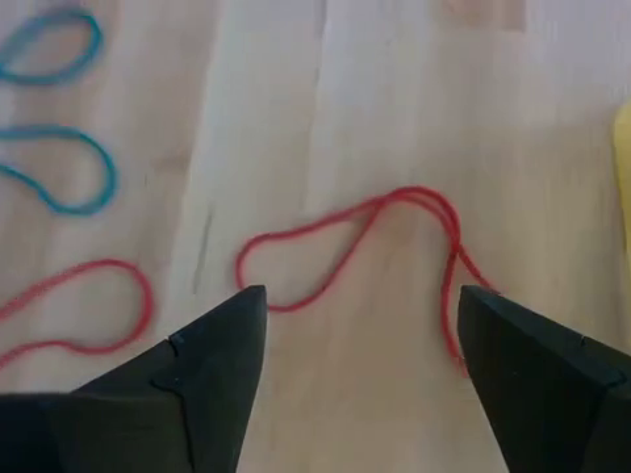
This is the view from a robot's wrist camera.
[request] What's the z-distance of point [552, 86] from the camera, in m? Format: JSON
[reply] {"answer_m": 0.17}
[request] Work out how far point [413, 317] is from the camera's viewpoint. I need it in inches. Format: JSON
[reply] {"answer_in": 6}
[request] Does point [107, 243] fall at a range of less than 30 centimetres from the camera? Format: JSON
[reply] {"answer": true}
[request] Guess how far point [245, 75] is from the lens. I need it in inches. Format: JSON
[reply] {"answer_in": 7}
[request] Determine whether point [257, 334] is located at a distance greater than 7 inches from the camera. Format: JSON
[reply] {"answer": false}
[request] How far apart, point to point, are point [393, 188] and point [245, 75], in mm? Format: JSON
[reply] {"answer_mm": 77}
